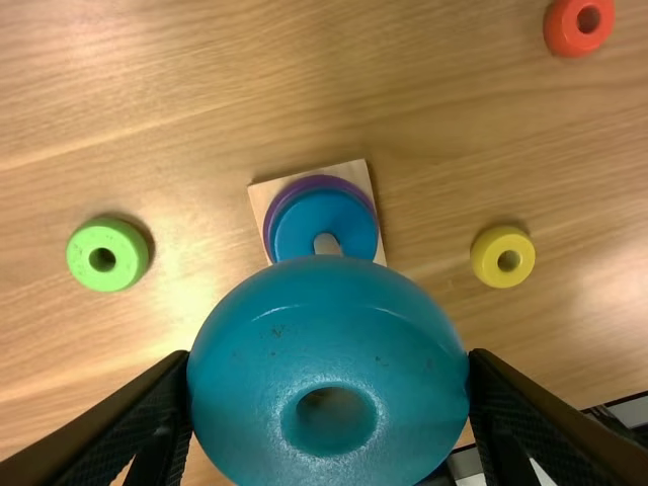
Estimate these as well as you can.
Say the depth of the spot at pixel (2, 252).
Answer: 28.0 centimeters
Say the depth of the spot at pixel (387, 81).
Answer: 27.9 centimeters
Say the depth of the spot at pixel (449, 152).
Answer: 29.7 centimeters
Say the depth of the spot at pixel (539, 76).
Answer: 28.9 centimeters
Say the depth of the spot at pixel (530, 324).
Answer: 34.4 centimeters
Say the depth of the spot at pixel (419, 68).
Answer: 27.8 centimeters
